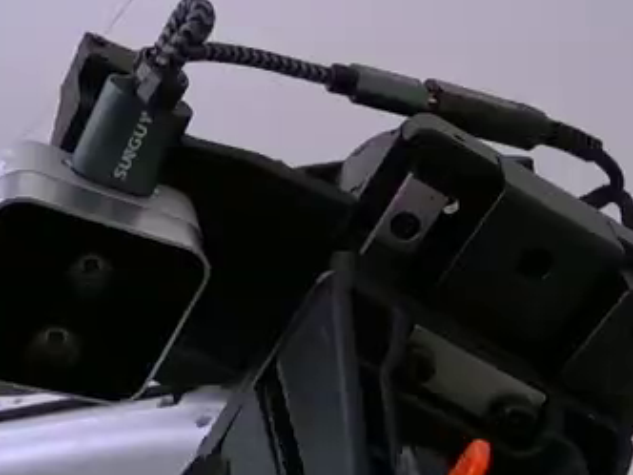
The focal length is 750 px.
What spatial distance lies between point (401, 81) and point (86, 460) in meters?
0.180

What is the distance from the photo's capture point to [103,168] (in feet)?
0.449

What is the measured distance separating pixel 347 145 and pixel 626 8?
1.102 feet

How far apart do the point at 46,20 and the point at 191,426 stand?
633 mm

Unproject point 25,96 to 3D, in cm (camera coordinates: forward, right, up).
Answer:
(78.8, -30.9, 15.0)

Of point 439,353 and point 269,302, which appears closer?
point 439,353

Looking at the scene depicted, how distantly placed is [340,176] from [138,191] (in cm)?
5.7

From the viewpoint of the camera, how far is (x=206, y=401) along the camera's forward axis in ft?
0.894

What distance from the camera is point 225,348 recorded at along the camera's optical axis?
168mm

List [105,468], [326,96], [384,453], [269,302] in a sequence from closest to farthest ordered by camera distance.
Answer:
1. [384,453]
2. [269,302]
3. [105,468]
4. [326,96]

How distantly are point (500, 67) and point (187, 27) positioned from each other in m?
0.727

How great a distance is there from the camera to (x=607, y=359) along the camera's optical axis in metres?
0.140

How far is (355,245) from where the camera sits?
0.157 meters

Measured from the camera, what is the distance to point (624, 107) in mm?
823

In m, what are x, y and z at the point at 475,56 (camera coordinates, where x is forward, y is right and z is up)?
(0.804, 0.172, 0.196)

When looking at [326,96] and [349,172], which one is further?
[326,96]

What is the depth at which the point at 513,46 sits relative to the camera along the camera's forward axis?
2.638ft

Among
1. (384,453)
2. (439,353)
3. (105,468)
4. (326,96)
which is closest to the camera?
(384,453)

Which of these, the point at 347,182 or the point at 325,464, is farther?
the point at 347,182

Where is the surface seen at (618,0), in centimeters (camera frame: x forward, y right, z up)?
(79.9, 32.6, 25.6)

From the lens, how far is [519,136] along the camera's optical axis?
0.679ft

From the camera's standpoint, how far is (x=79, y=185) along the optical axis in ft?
0.442

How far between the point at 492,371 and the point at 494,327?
0.57 inches
